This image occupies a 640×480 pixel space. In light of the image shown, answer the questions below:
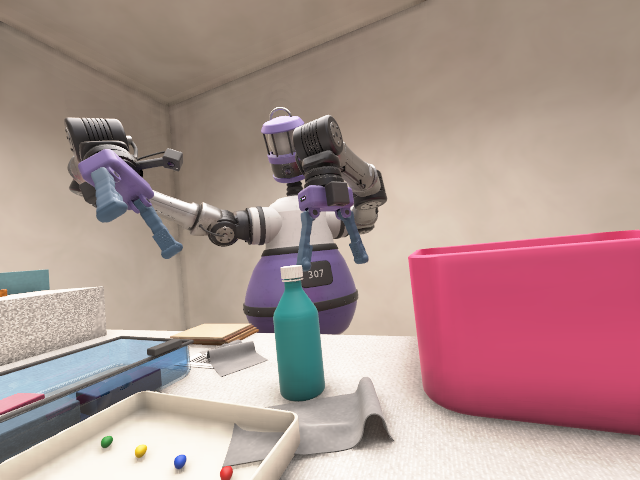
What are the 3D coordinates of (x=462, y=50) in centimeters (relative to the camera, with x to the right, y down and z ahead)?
(82.8, -110.1, 157.5)

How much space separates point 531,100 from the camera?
145.1cm

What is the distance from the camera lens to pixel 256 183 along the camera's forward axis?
6.925ft

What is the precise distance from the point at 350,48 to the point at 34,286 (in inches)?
81.36

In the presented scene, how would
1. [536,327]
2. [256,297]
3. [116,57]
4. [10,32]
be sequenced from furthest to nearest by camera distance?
[116,57] → [10,32] → [256,297] → [536,327]

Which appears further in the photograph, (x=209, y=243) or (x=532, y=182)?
(x=209, y=243)

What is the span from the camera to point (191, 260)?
7.754 feet

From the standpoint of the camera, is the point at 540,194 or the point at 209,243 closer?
the point at 540,194

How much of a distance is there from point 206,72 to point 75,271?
5.469 feet

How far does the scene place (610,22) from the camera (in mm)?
1332

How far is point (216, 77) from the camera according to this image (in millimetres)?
2147

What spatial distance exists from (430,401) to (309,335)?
0.492 feet

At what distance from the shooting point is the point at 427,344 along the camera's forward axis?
0.952 feet

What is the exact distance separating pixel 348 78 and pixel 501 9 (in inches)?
35.34

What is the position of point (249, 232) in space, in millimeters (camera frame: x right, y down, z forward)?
(-225, -24, 867)

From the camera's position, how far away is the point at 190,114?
2.373 m

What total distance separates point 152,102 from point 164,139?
0.307 metres

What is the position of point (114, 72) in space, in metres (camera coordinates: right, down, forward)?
(-1.503, -1.225, 1.983)

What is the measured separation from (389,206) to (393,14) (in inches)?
48.03

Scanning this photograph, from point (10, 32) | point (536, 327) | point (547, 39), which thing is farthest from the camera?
point (10, 32)

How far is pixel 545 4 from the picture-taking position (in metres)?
1.429

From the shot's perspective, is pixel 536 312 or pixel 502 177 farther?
pixel 502 177

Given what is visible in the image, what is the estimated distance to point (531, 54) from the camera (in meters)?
1.451
